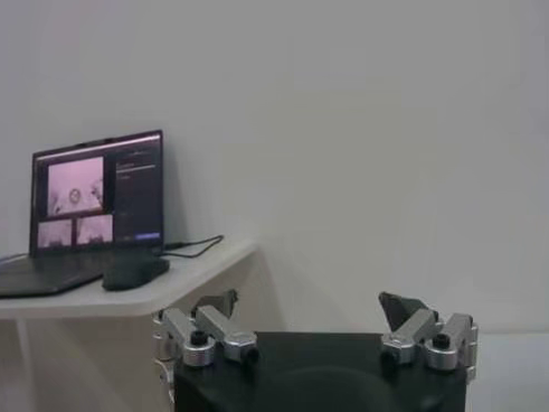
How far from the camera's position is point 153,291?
48.4 cm

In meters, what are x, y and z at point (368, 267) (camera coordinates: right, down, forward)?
(0.180, 0.116, 0.692)

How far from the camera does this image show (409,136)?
2.139 feet

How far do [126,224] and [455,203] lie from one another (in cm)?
65.2

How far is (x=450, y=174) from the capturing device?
2.083 ft

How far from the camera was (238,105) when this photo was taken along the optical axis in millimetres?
753

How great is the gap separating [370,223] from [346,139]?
0.165 meters

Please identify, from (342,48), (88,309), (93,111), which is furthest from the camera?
(93,111)

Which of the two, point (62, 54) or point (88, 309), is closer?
point (88, 309)

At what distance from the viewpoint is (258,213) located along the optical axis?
754mm

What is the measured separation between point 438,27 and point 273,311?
2.029 feet

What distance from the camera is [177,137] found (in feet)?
2.629

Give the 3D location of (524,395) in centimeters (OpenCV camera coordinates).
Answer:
(32.9, 24.9, 45.8)

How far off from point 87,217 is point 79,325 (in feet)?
0.927

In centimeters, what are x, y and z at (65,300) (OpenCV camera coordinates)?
(-27.3, 12.4, 49.4)

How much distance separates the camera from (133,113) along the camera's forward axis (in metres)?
0.833

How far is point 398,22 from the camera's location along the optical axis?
0.645m

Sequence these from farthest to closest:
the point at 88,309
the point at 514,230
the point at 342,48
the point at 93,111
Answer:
the point at 93,111, the point at 342,48, the point at 514,230, the point at 88,309

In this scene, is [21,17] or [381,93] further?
[21,17]

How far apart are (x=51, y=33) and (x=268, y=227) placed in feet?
2.269

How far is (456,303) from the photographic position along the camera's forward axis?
0.645 metres

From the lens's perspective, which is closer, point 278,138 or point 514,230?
point 514,230

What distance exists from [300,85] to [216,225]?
1.088ft
